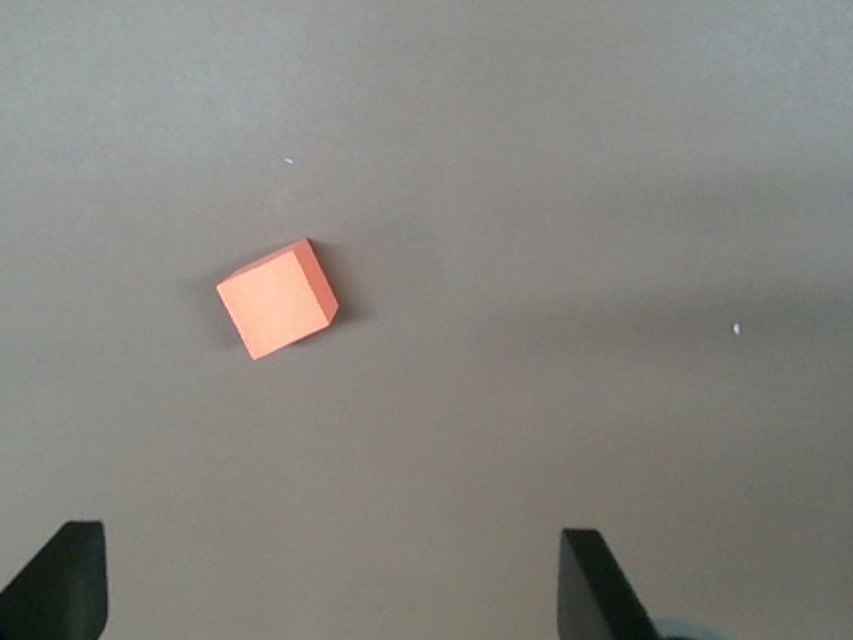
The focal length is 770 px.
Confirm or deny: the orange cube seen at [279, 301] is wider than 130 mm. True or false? false
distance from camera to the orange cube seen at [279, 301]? It's 0.525 m away.
